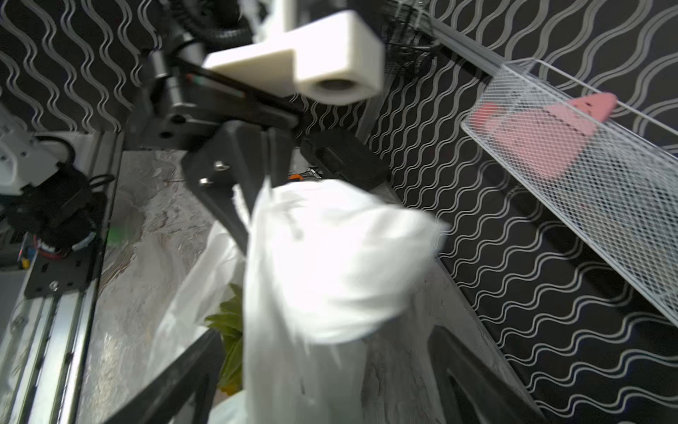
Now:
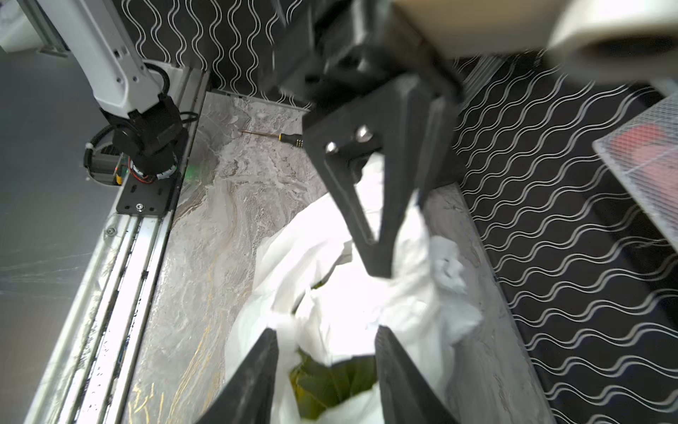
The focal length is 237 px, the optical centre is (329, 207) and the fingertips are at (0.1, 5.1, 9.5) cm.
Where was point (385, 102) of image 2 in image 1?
[222, 140]
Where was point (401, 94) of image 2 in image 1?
[230, 133]
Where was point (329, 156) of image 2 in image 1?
[206, 188]
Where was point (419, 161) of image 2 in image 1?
[264, 175]
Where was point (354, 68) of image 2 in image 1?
[185, 123]
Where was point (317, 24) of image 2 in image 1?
[153, 95]
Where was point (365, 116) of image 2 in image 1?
[214, 153]
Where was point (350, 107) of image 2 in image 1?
[205, 148]
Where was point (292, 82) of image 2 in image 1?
[151, 140]
